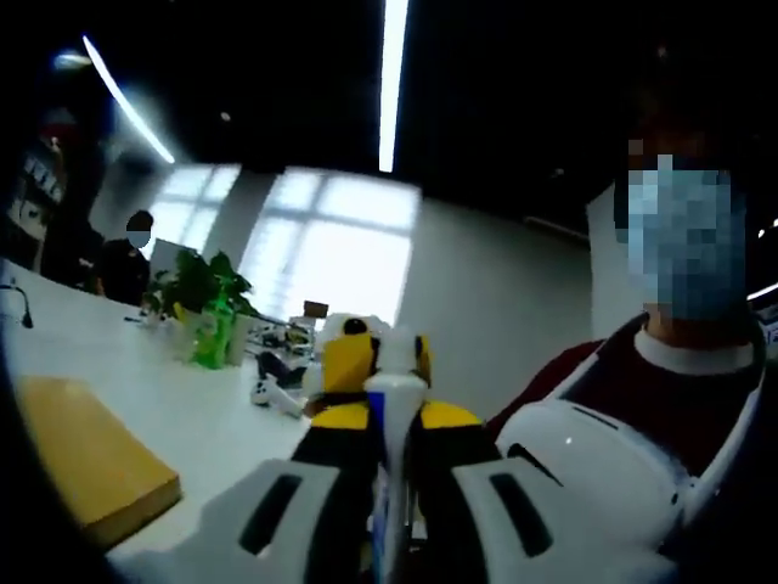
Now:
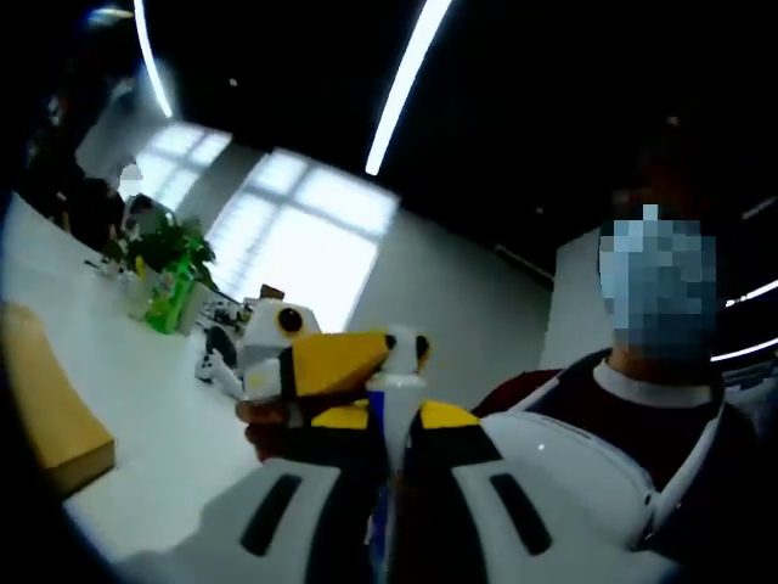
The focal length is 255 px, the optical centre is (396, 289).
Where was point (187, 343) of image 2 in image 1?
[240, 373]
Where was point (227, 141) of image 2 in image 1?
[237, 172]
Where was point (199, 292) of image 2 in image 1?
[243, 323]
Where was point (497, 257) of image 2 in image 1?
[529, 227]
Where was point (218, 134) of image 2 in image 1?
[226, 167]
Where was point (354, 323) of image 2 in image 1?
[401, 320]
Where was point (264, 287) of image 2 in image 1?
[306, 304]
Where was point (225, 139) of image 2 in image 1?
[234, 170]
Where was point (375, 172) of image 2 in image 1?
[389, 168]
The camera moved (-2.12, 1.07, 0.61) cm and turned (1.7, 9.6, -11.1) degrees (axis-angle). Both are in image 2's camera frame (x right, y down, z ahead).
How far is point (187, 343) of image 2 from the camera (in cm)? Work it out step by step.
In image 1: (240, 373)
Lens distortion: too large to triangulate
Depth ≈ 53.4 cm
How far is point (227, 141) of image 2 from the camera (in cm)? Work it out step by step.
In image 1: (237, 172)
Lens distortion: too large to triangulate
Depth ≈ 233.8 cm
